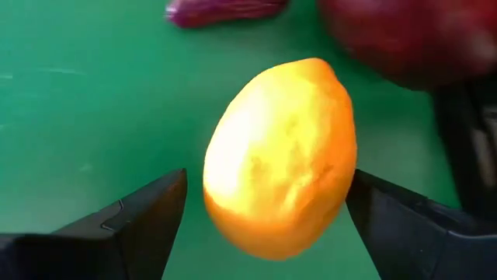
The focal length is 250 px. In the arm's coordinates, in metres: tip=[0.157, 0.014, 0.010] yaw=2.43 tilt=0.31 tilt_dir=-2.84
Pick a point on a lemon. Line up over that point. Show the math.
Lemon: pixel (279, 159)
Where the gripper would land: (272, 183)
Error right in the image: about -0.005 m (as if seen from straight overhead; perspective puts the point's pixel right of the landing spot)
Error up in the image: about 0.014 m
Image right, in the arm's axes = (cos(yaw), sin(yaw)) = (cos(2.43), sin(2.43)) = (-0.757, 0.653)
Image up, in the arm's axes = (-sin(yaw), cos(yaw)) = (-0.653, -0.757)
Move = error right * image right + error up * image up = -0.005 * (-0.757, 0.653) + 0.014 * (-0.653, -0.757) = (-0.005, -0.014) m
Goal = tip + move = (0.157, 0.014) + (-0.005, -0.014) = (0.152, 0.000) m
Distance to move = sqrt((-0.005)^2 + (-0.014)^2) = 0.015 m
Lined up already (within 0.02 m)? 0.015 < 0.02, so yes
